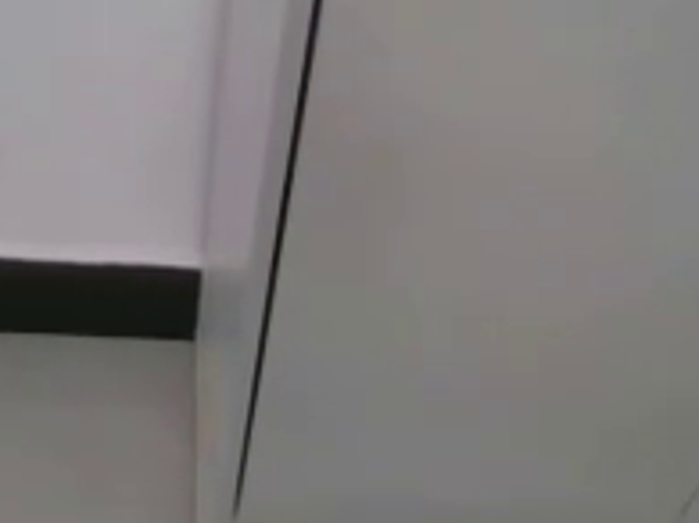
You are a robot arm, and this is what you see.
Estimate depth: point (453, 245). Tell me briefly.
42.4 centimeters or so.
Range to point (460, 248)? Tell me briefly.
Point (460, 248) sits about 42.6 centimeters away.
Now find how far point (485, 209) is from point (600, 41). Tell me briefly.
Around 7.2 centimeters.
